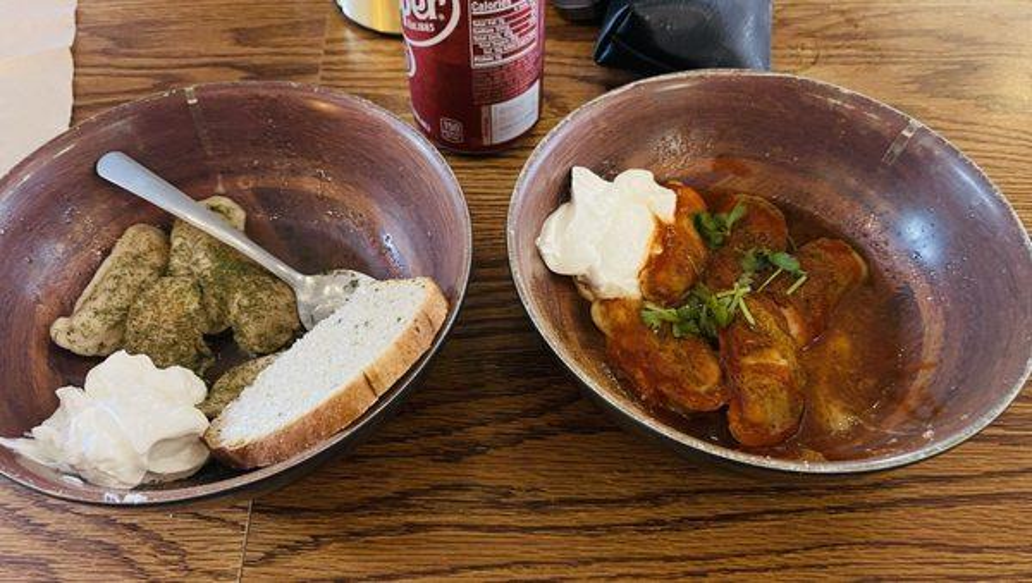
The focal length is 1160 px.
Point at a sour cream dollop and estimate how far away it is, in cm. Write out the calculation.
Pixel: (606, 231)
Edge pixels: (566, 274), (654, 177)
Apparent span = √((654 − 566)² + (274 − 177)²) = 131 px
Physical span ≈ 5.5 cm
Depth = focal length × physical span ÷ apparent span = 1160 × 5.5 ÷ 131 = 48.7 cm
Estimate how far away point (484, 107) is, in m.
0.539
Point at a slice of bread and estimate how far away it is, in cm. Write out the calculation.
Pixel: (331, 374)
Edge pixels: (219, 458), (439, 288)
Apparent span = √((439 − 219)² + (458 − 288)²) = 278 px
Physical span ≈ 10.5 cm
Depth = focal length × physical span ÷ apparent span = 1160 × 10.5 ÷ 278 = 43.8 cm
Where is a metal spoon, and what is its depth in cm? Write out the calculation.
Pixel: (217, 227)
Edge pixels: (100, 159), (341, 303)
Apparent span = √((341 − 100)² + (303 − 159)²) = 281 px
Physical span ≈ 12.4 cm
Depth = focal length × physical span ÷ apparent span = 1160 × 12.4 ÷ 281 = 51.2 cm
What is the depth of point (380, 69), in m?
0.618
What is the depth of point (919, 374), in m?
0.474
